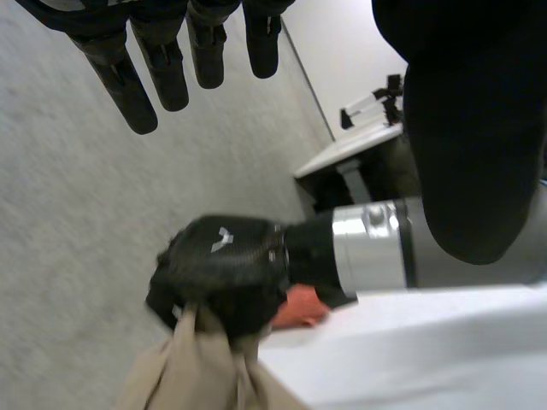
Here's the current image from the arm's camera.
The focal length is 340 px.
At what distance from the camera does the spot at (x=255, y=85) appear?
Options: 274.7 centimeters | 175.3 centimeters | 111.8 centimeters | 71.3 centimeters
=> 175.3 centimeters
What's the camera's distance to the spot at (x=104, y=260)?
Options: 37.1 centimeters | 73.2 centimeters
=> 73.2 centimeters
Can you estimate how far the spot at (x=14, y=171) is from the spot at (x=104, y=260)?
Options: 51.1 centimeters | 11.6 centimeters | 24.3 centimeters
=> 24.3 centimeters
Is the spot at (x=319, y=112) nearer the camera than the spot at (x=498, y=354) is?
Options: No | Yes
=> No
